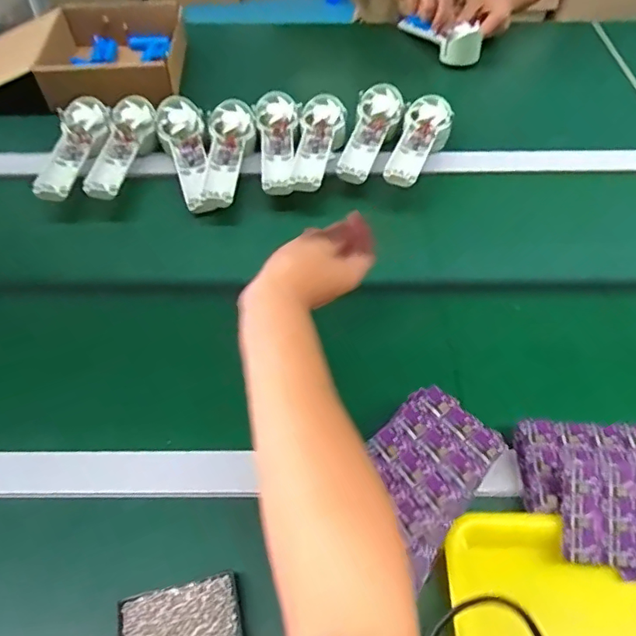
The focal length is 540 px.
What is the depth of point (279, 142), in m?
0.719
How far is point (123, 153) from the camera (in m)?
0.703
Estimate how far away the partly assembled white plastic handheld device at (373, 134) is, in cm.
74.8
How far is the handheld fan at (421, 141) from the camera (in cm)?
73.0
